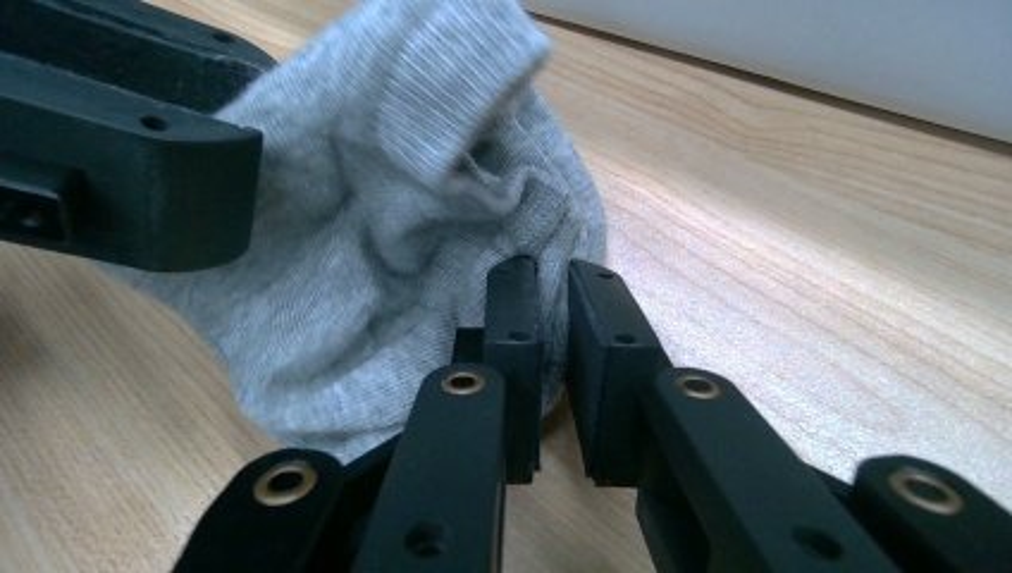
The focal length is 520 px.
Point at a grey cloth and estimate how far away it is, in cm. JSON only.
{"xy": [426, 185], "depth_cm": 8.0}
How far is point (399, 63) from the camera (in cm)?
7.3
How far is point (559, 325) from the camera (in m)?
0.094
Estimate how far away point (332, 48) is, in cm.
7.2
